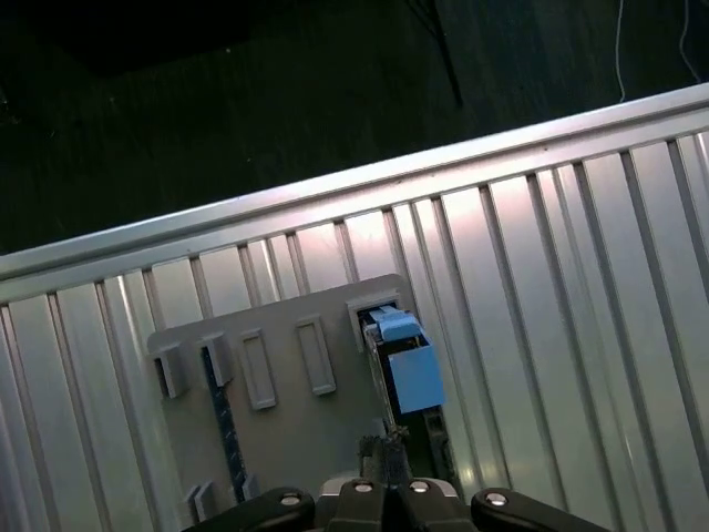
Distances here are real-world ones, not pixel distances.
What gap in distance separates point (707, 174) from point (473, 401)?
0.264 metres

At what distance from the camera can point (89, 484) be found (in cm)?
34.4

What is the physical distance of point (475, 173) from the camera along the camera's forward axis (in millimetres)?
351

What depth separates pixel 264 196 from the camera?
13.67 inches

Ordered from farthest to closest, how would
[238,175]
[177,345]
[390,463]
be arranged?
1. [238,175]
2. [177,345]
3. [390,463]

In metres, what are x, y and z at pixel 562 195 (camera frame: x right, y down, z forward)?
(0.167, -0.061, 0.351)

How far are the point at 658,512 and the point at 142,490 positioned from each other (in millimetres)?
411

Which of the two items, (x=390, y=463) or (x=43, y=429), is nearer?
(x=390, y=463)

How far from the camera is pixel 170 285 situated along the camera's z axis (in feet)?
1.136

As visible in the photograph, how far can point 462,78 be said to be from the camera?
118.0 cm

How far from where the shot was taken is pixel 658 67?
1199mm

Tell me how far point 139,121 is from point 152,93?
82mm

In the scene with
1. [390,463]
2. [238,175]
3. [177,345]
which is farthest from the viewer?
[238,175]

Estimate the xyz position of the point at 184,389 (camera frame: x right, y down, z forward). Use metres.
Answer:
(-0.128, 0.089, 0.329)

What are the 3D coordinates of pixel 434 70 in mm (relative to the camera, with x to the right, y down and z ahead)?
(215, -539, 1173)

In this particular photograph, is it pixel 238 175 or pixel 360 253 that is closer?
pixel 360 253

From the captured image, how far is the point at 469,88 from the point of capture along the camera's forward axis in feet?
3.870

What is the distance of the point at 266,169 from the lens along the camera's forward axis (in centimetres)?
115.9

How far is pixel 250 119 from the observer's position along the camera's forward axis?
1160 mm

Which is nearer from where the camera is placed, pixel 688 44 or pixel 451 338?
pixel 451 338

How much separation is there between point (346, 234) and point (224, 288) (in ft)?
0.347

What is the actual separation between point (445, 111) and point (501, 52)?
23.0 centimetres

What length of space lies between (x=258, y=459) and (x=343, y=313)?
0.130 meters
